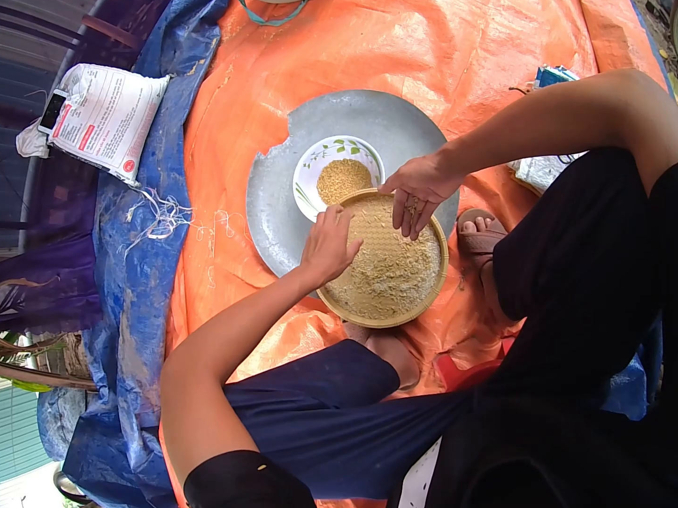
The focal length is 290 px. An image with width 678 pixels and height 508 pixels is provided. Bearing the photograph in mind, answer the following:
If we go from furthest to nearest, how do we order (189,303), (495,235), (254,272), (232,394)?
(189,303) > (254,272) > (495,235) > (232,394)

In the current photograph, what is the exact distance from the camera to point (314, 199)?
2.117 feet

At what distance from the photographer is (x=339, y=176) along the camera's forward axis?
65.0 cm

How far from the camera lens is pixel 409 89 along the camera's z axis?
0.61 metres

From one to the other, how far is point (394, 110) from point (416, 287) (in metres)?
0.40

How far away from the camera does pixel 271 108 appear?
0.69m

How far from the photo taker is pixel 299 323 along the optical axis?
672mm

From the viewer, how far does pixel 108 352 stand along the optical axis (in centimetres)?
80.8

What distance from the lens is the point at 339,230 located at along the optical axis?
0.48 m

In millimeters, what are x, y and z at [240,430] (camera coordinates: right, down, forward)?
(-85, 154, 206)

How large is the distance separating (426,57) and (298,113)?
1.196 ft

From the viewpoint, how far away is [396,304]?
568 mm

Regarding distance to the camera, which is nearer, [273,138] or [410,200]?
[410,200]

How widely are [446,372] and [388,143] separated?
52.6 cm

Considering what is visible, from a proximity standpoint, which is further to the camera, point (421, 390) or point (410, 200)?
point (421, 390)

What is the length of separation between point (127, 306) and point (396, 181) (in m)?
0.86

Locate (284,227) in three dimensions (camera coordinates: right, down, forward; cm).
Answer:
(-13.2, -6.5, 69.3)

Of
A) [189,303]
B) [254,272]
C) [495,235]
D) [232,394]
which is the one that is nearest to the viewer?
[232,394]

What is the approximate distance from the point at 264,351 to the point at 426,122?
2.199 ft

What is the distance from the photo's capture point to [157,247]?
77.0cm

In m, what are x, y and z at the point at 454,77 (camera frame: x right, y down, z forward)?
(0.286, -0.429, 0.569)

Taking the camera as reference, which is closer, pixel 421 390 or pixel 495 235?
pixel 495 235

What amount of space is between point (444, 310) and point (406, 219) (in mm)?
271
